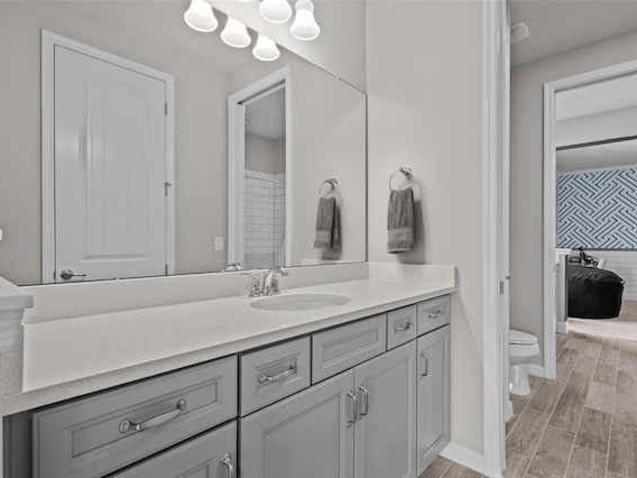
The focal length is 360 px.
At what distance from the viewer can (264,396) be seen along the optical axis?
0.92 meters

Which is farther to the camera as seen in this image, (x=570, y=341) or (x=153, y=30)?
(x=570, y=341)

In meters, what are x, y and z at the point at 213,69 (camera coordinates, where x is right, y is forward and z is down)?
(-0.42, 1.50, -0.69)

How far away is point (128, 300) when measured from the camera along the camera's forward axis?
1223mm

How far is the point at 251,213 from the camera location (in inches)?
65.4

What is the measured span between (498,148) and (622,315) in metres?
4.84

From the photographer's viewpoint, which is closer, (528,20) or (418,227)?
(418,227)

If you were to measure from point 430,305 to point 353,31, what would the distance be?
1.67 metres

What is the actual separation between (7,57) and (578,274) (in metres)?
5.97

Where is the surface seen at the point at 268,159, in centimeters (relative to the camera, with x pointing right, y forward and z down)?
(-24, 175, -38)

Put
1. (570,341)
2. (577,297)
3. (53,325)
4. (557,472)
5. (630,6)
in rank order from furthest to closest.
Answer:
(577,297) > (570,341) > (630,6) > (557,472) > (53,325)

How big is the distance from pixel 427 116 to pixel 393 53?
0.49 metres

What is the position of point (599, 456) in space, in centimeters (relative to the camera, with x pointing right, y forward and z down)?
(138, 173, 107)

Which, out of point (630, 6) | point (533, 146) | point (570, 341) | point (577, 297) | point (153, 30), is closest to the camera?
point (153, 30)

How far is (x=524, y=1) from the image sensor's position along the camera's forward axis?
2235 millimetres

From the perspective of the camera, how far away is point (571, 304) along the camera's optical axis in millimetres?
4704

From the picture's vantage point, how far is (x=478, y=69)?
1.72 m

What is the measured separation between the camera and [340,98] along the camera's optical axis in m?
2.11

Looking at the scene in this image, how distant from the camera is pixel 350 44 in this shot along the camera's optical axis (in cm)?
216

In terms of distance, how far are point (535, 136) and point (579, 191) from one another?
17.0 feet

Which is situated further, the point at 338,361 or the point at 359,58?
the point at 359,58

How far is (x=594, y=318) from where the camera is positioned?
15.1 feet

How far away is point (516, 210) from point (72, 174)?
2.89 meters
